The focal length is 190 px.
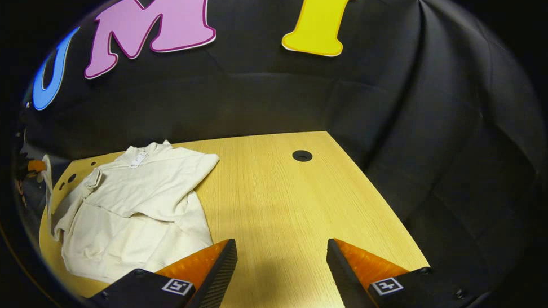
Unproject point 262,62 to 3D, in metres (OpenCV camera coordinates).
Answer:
(-0.031, -0.259, 0.398)

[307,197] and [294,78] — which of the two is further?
[294,78]

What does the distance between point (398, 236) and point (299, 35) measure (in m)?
0.56

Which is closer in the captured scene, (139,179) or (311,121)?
(139,179)

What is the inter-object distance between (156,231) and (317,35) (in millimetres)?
600

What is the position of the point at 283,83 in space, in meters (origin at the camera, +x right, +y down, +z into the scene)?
(0.025, -0.218, 0.463)

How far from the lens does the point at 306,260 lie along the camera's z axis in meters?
0.24

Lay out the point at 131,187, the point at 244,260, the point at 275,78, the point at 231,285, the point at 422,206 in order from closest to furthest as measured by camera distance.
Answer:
the point at 231,285, the point at 244,260, the point at 131,187, the point at 275,78, the point at 422,206

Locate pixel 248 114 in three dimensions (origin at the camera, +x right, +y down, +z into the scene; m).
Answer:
(-0.074, -0.133, 0.519)

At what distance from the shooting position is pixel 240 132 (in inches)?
22.51

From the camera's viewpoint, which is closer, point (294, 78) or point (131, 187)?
point (131, 187)

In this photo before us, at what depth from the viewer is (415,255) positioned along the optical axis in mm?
218

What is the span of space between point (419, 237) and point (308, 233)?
63.9cm

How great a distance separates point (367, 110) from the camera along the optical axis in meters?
0.57

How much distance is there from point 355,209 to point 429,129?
44.0cm

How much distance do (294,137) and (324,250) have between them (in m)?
0.42

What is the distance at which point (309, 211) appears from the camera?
33.3 cm

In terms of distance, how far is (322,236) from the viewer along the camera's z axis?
28.1cm

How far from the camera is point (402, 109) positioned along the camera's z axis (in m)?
0.51

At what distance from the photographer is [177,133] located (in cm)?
51.4

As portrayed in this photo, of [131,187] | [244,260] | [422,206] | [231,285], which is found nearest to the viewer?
[231,285]

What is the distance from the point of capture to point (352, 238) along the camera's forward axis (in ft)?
0.90

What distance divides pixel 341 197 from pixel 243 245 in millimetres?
238
